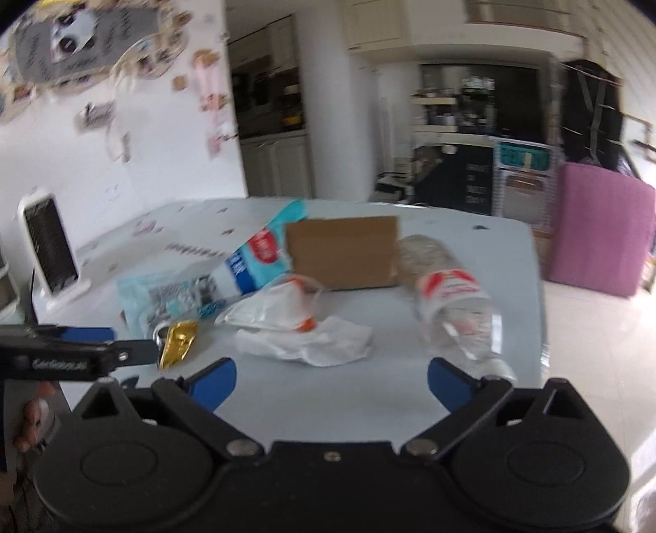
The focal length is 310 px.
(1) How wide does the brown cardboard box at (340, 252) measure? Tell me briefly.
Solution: I'd say 121mm.
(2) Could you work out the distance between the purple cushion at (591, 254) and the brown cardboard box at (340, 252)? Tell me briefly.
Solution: roughly 1893mm
